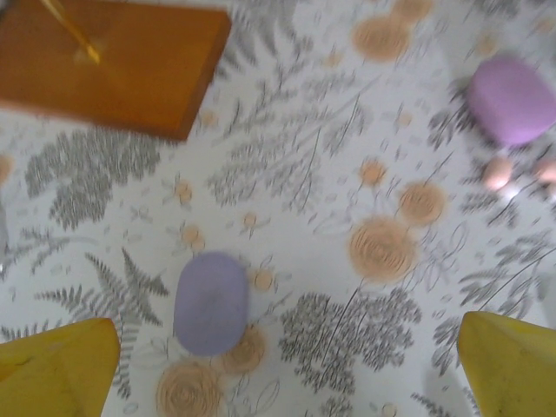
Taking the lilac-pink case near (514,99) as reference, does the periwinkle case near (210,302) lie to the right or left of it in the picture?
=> Left.
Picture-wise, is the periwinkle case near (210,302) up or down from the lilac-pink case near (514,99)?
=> Down.
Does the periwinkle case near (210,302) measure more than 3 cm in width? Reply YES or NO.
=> YES.
